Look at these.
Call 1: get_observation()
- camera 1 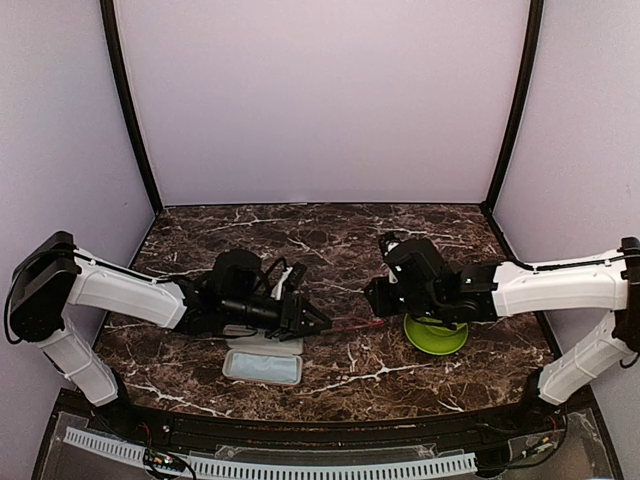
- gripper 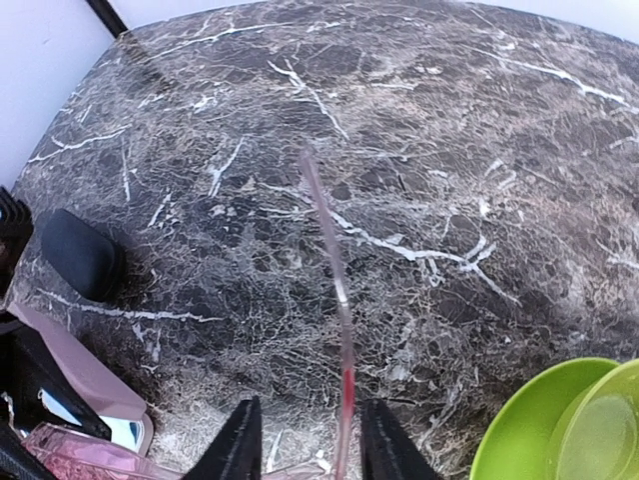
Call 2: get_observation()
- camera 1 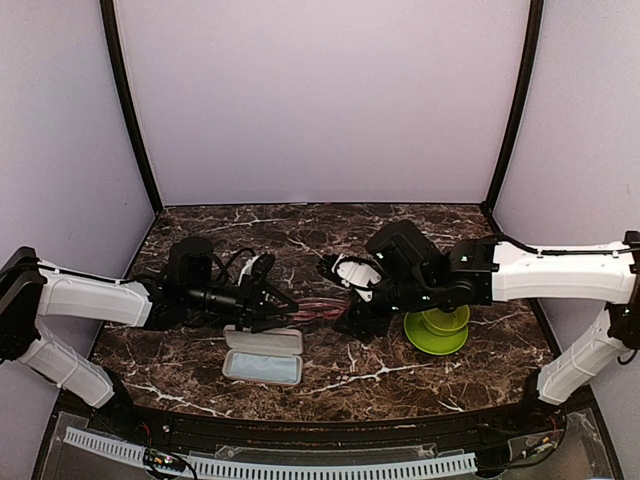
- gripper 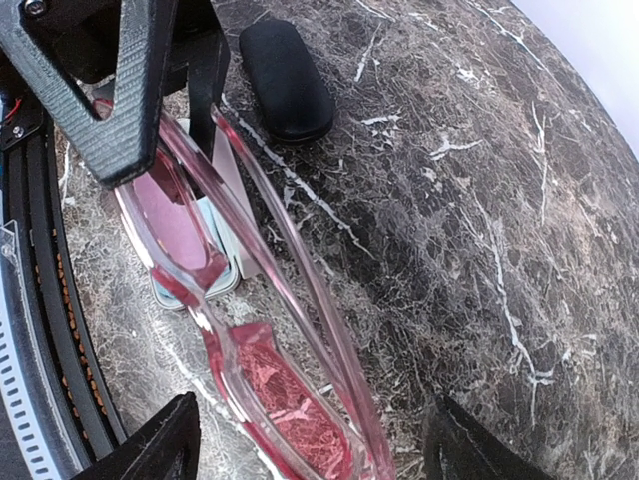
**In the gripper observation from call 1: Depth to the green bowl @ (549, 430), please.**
158 mm

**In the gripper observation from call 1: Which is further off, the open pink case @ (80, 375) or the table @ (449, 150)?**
the table

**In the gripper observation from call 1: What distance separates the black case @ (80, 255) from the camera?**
283 mm

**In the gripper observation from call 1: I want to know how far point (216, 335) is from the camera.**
251 mm

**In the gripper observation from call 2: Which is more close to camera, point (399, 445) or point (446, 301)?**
point (399, 445)

